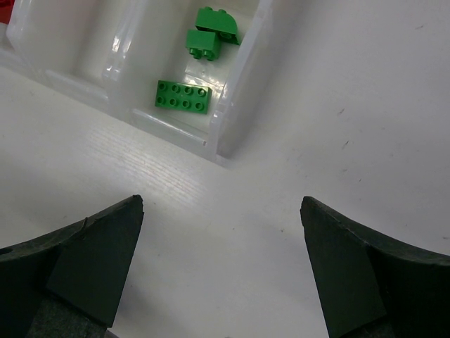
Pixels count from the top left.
<question>Could you tell me how long the green lego @ (183, 96) is in the real world?
A. 0.06 meters
B. 0.03 meters</question>
<answer>A</answer>
<question>check: width of the green lego @ (183, 96) < 0.014 meters?
A. Yes
B. No</question>
<answer>B</answer>
<question>How far is the green lego @ (183, 96) from where the picture was taken?
A. 0.33 meters
B. 3.36 meters
C. 1.55 meters
D. 0.71 meters</question>
<answer>A</answer>
